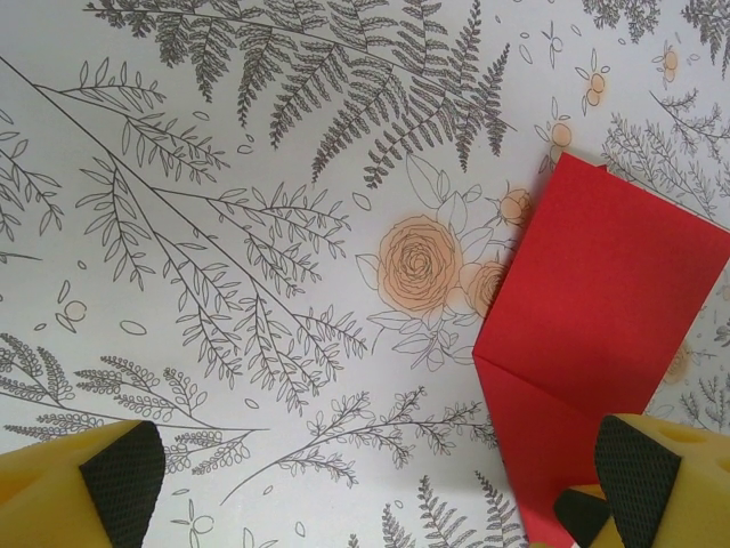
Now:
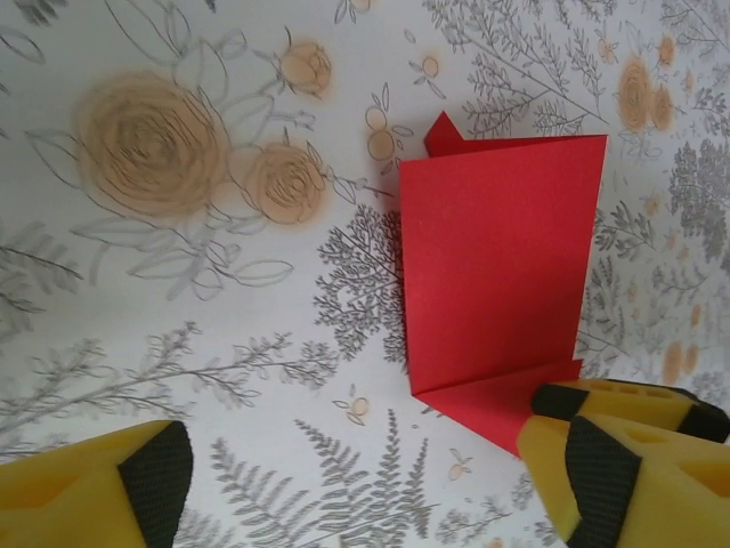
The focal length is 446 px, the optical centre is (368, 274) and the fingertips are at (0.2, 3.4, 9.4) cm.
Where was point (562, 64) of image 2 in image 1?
[711, 192]
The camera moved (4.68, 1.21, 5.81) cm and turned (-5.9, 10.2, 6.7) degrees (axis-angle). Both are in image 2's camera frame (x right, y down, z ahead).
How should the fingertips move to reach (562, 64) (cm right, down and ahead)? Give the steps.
In image 1: (711, 192)
Lens distortion: small
Corrected for the turn = (711, 192) rotated by (5.9, -10.2, -6.7) degrees = (593, 123)
Disparity in y = 123 − 64 = 59 px
Pixels from centre = 123 − 274 = -151 px
Depth = (focal length × move down − pixels from centre × move ahead) / disparity = (446 × 1.21 − (-151) × 5.81) / 59 = (539.66 − (-877.31)) / 59 = 1416.97 / 59 = 24.0 cm
Right of the camera ≈ 10.6 cm
Down from the camera ≈ -11.5 cm
From the fingertips = (right, down, depth) − fingertips = (10.6, -11.5, 24.0) − (0.2, 3.4, 9.4) = (10.4, -14.9, 14.6) cm
Would closing now pinch that exact spot? no
